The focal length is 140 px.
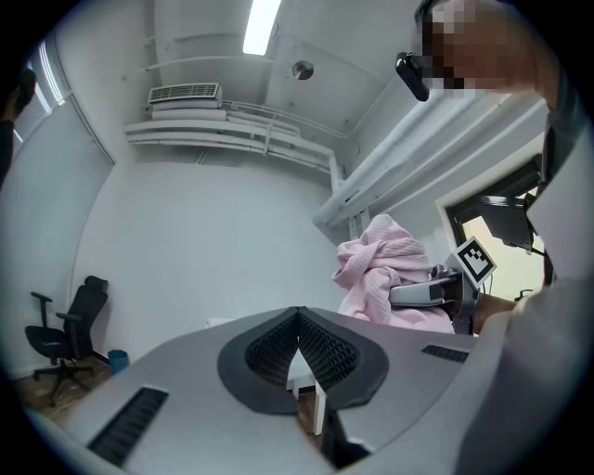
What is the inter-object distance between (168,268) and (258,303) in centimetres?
101.6

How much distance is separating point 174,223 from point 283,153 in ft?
4.909

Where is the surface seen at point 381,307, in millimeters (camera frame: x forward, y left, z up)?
(158, -112, -92)

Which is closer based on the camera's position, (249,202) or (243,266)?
(243,266)

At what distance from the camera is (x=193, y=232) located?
133.5 centimetres

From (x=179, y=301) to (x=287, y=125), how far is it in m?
2.412

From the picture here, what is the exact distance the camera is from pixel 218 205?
1.530 m

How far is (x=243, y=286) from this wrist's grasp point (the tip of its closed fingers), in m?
1.432

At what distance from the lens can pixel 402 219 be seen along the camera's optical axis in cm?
107.0

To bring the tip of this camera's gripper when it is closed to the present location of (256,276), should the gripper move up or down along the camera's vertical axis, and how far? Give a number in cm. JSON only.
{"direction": "down", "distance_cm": 36.1}

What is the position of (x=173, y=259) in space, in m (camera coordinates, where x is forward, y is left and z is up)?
(1.172, 1.286, -0.221)

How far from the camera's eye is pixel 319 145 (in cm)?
170.8

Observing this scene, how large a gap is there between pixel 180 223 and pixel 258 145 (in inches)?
49.77

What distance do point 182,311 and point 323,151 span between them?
252.0 cm

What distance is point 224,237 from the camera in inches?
56.74

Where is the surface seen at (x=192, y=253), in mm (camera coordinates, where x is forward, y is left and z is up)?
(1267, 1090, -164)

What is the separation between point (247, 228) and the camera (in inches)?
61.67

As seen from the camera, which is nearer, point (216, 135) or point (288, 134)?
point (216, 135)

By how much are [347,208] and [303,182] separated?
1.046 metres

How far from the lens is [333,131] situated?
162.3 centimetres

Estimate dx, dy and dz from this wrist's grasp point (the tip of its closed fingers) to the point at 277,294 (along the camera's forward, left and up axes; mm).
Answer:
(1332, 222, -557)

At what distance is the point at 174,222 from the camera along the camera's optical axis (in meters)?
1.280

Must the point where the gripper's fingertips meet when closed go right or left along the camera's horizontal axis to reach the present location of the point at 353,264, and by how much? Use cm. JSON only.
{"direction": "right", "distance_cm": 7.7}

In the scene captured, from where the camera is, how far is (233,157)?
182.3 cm
